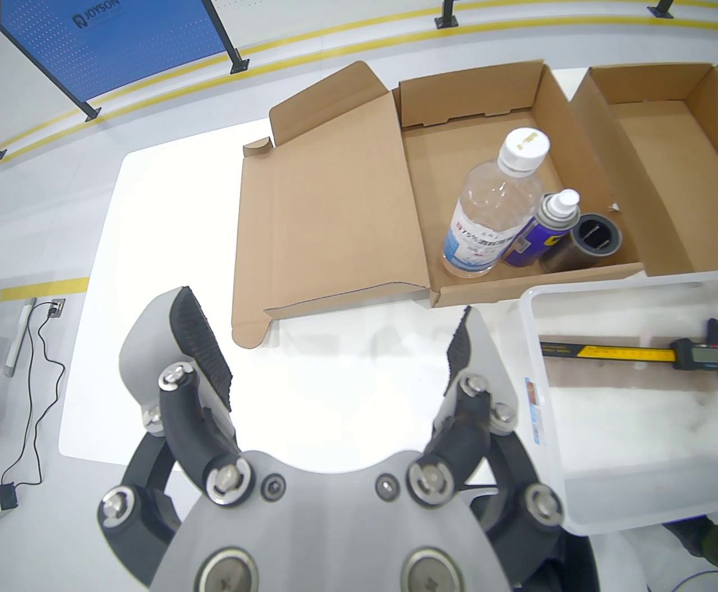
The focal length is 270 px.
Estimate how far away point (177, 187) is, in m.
0.489
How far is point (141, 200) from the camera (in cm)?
50.0
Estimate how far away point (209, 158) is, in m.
0.494
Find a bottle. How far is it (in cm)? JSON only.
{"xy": [502, 192], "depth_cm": 21.2}
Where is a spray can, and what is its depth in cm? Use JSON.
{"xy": [557, 214], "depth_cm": 24.4}
